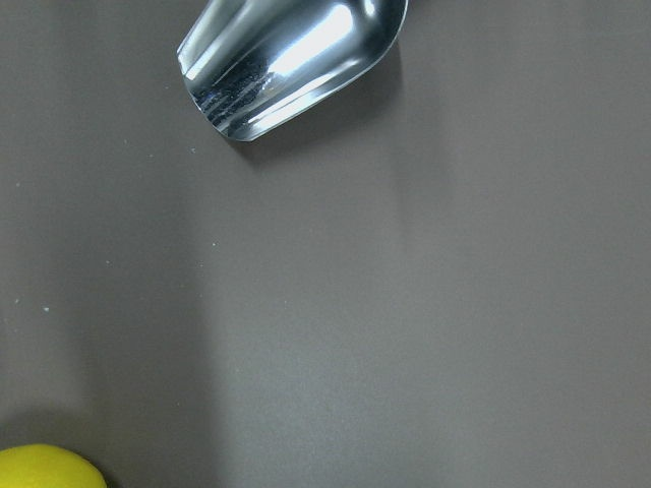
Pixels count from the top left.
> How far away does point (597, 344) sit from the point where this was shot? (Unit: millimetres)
Somewhere near 330 mm.
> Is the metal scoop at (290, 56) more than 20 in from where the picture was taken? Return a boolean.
false
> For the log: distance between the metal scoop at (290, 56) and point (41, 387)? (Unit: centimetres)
They're about 27.2 cm apart.
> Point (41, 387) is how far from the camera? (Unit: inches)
The depth is 12.4 in.
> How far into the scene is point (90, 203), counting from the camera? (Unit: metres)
0.307 m or so.
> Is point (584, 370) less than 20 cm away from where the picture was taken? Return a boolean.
false
